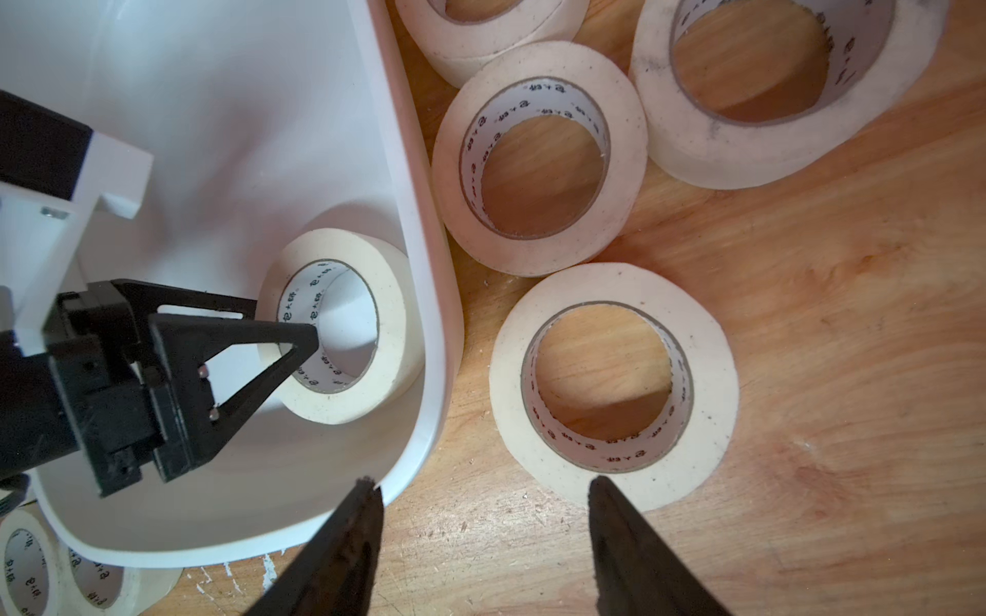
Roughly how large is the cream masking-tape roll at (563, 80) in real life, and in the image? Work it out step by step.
Physical size ≈ 11.2 cm
Edge pixels: (442, 121), (636, 194)
Size in the image = √((636 − 442)² + (194 − 121)²) = 207 px
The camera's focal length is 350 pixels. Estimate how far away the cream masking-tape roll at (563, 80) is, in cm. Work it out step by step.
Distance from the camera = focal length × physical size ÷ size in the image = 350 × 11.2 ÷ 207 = 18.9 cm
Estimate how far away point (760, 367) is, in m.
0.18
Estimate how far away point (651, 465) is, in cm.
16.7
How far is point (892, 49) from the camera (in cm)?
14.2
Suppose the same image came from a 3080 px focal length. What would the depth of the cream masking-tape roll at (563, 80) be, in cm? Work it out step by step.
Distance from the camera = focal length × physical size ÷ size in the image = 3080 × 11.2 ÷ 207 = 166.6 cm
